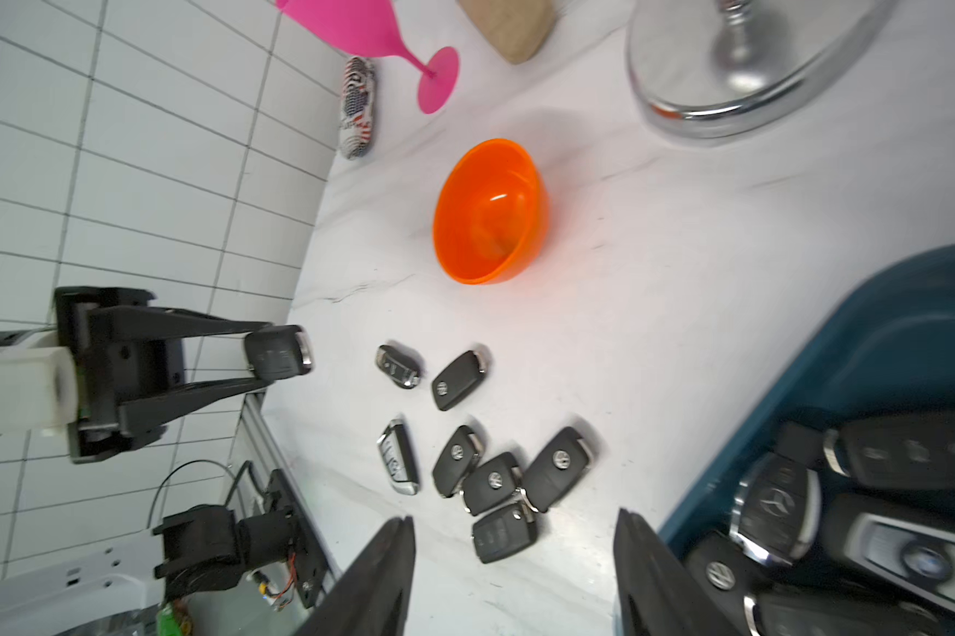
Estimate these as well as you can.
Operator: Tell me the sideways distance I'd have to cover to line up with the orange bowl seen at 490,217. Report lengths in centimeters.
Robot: From here, 2.2 centimeters to the left.
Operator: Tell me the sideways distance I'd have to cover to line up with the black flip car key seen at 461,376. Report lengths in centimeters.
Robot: From here, 4.9 centimeters to the left.
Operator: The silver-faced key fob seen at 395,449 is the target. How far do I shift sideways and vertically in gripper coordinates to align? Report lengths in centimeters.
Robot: Move 12.7 centimeters to the left and 20.1 centimeters down.
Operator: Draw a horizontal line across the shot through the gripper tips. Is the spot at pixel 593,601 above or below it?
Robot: In the shot, the spot at pixel 593,601 is below the gripper tips.
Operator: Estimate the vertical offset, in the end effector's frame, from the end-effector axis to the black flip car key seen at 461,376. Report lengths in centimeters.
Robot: The up/down offset of the black flip car key seen at 461,376 from the tool axis, in the gripper's frame, is 10.7 centimeters down.
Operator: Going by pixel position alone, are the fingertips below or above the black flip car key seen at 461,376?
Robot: The fingertips appear below the black flip car key seen at 461,376 in the photo.
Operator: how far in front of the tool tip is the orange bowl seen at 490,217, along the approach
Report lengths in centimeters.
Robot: 28.7 centimeters.
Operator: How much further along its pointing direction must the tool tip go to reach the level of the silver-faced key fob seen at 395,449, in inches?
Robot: Estimated 9.4 inches.
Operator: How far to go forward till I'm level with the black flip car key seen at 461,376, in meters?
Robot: Roughly 0.230 meters.
